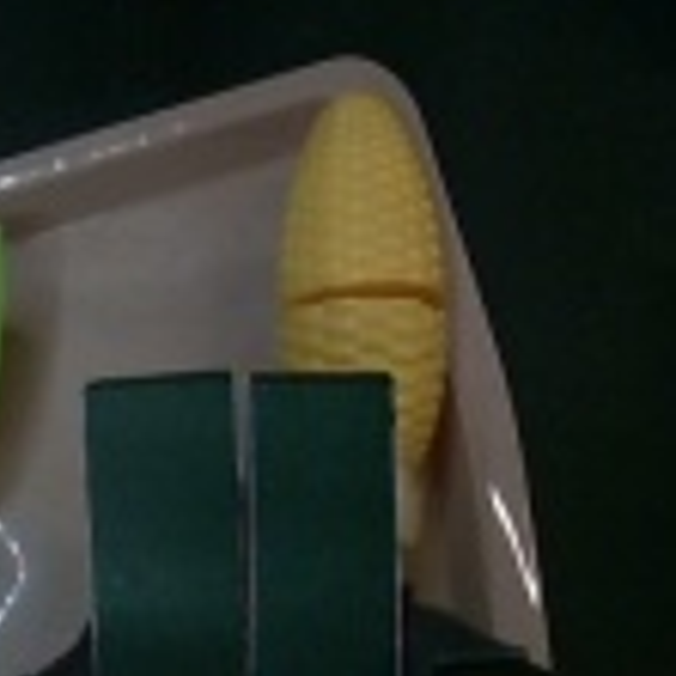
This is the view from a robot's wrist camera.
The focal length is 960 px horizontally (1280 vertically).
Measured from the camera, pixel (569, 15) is 24.7 cm away.
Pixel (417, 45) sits 24.3 cm from the camera.
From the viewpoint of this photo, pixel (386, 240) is 19.9 cm away.
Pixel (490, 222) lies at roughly 23.5 cm from the camera.
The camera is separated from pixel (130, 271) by 22.4 cm.
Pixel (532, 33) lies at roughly 24.6 cm from the camera.
